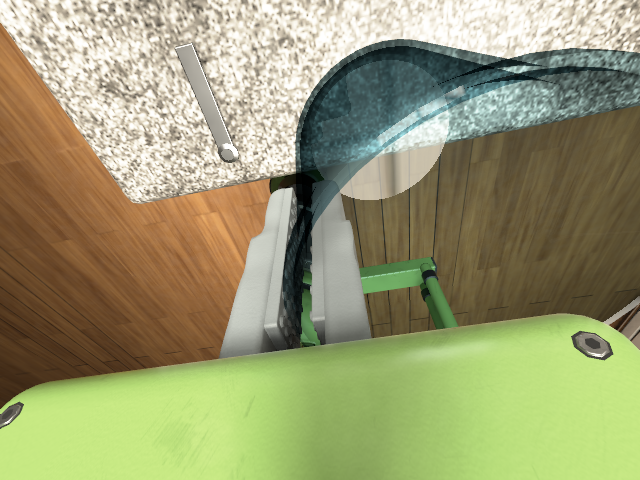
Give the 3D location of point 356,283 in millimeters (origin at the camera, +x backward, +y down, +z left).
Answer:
(-74, 11, -9)

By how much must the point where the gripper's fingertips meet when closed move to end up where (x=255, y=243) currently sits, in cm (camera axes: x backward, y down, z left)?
(4.8, 2.7, 1.6)

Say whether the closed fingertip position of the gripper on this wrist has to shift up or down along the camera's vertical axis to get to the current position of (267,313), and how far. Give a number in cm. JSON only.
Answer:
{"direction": "down", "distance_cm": 4.5}

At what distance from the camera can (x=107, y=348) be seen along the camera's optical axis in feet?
7.440

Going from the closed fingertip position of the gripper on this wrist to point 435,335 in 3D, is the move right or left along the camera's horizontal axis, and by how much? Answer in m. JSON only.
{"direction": "right", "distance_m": 0.024}

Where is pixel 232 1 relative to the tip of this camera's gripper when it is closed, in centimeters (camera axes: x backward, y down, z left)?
(-11.6, -18.9, 7.4)

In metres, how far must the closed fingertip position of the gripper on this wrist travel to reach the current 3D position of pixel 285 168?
0.232

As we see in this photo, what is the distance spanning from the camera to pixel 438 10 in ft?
0.879

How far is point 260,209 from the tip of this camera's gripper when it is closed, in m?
1.383

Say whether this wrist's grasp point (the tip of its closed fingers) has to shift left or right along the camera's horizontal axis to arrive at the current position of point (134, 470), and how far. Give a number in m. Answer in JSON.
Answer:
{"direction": "left", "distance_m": 0.020}

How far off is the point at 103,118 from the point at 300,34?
235 millimetres

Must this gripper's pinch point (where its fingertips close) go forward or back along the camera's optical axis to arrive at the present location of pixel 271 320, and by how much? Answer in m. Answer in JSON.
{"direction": "back", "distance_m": 0.073}

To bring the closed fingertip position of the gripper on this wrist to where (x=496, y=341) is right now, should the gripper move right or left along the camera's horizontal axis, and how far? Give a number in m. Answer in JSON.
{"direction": "right", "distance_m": 0.032}

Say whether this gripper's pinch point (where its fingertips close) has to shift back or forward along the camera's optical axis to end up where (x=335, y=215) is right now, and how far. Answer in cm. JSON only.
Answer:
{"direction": "back", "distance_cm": 4.4}

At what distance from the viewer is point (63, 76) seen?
11.56 inches

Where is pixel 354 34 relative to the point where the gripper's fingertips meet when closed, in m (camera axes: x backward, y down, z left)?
(-0.134, -0.172, -0.039)

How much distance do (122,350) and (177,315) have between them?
0.717m

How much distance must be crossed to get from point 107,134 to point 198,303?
1805 mm

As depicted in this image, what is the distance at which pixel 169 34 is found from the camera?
0.899 feet

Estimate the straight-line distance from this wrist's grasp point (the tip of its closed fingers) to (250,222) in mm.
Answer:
1443
